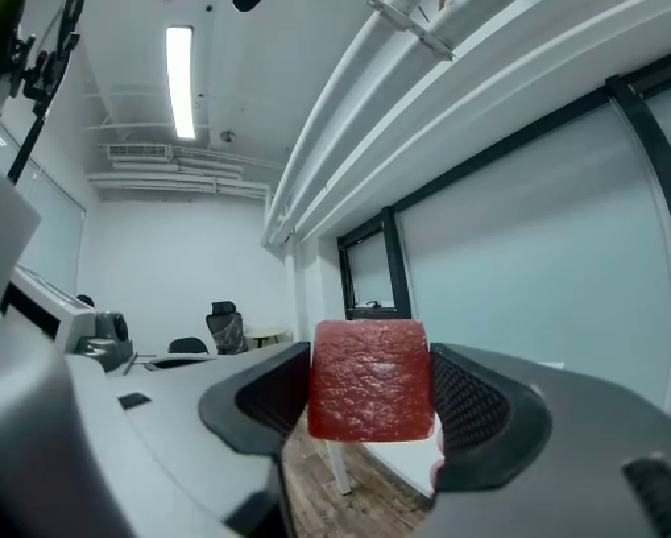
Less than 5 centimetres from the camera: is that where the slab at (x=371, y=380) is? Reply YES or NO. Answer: NO
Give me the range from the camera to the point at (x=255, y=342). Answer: Approximately 271 centimetres.
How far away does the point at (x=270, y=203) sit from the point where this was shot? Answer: About 279 centimetres.
